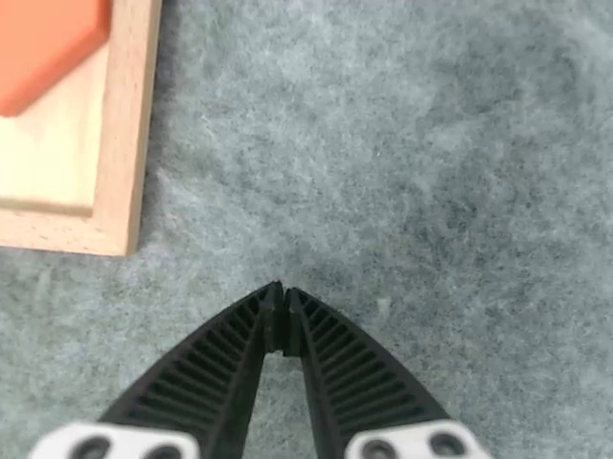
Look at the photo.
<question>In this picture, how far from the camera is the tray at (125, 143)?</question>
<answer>11.7 centimetres</answer>
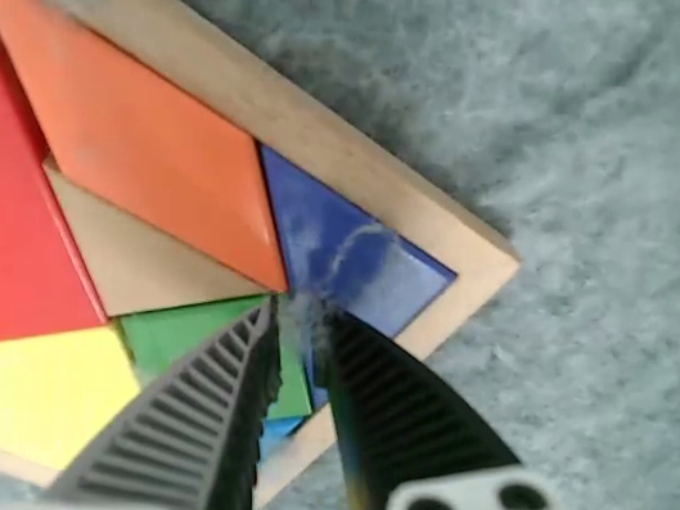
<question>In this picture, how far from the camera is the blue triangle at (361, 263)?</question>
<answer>11.4 centimetres</answer>
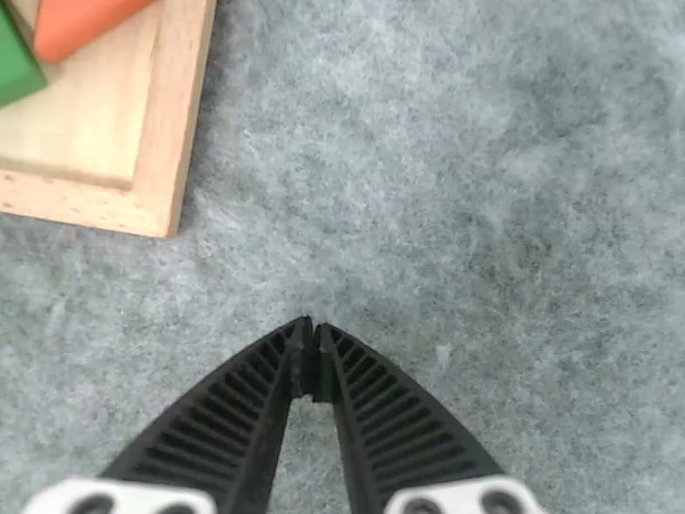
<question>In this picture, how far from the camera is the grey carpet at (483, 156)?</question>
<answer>13.8 centimetres</answer>
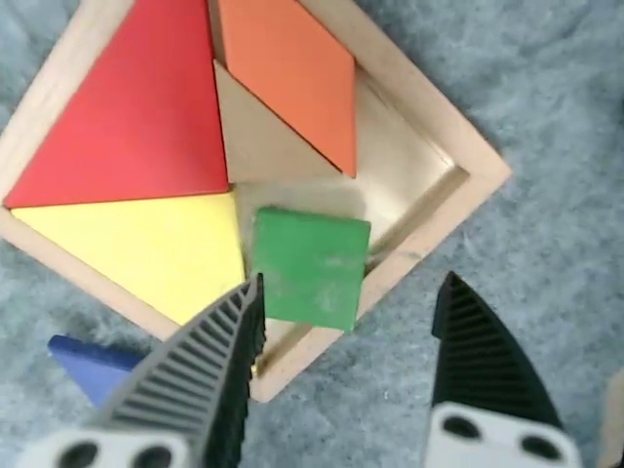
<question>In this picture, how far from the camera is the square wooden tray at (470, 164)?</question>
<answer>12.3 centimetres</answer>
